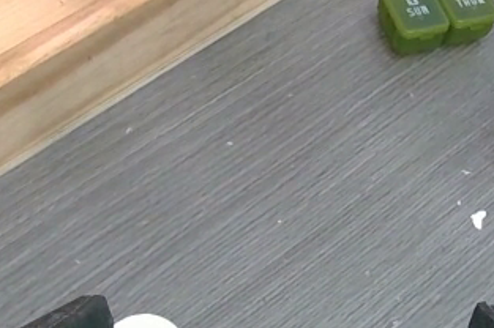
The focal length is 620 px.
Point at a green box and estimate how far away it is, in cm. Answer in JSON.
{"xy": [414, 19], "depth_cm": 32.9}
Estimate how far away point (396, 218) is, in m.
0.301
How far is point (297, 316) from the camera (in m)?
0.277
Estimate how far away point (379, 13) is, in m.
0.350
